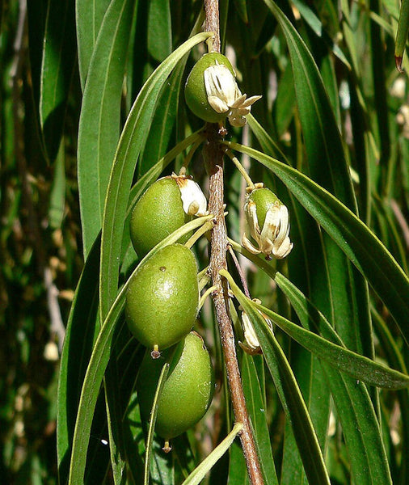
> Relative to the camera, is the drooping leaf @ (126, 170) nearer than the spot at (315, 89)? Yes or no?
Yes
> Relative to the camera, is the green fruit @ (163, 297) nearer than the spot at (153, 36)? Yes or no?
Yes
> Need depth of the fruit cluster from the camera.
Roughly 0.148 m
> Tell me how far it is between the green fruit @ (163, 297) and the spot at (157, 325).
Roughly 0.004 m
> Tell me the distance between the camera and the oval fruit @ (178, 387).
Roughly 0.158 m
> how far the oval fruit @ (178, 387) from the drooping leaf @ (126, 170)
Roughly 0.035 m
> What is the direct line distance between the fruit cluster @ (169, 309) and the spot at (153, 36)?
Roughly 0.075 m
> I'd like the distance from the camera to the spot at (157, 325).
Roughly 0.147 m
